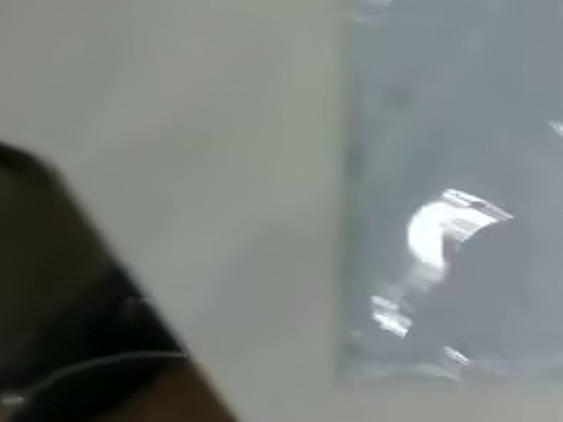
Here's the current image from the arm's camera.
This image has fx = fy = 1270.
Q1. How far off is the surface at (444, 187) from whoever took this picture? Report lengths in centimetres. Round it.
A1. about 58 centimetres

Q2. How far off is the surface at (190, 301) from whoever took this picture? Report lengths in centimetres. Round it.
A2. about 62 centimetres

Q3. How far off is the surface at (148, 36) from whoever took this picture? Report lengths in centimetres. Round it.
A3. about 65 centimetres

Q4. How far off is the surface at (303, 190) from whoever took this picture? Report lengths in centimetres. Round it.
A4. about 61 centimetres

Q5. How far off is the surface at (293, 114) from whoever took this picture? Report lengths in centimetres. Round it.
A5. about 62 centimetres

